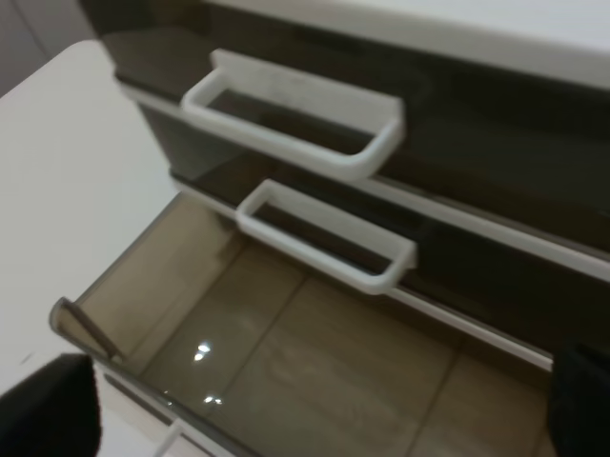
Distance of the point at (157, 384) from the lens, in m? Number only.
0.445
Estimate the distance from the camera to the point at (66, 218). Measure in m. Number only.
0.546
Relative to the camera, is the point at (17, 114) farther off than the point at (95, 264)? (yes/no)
Yes.
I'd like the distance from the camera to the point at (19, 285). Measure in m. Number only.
0.504
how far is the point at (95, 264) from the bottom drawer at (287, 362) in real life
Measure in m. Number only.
0.194
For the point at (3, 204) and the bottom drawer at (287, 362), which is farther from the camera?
point at (3, 204)
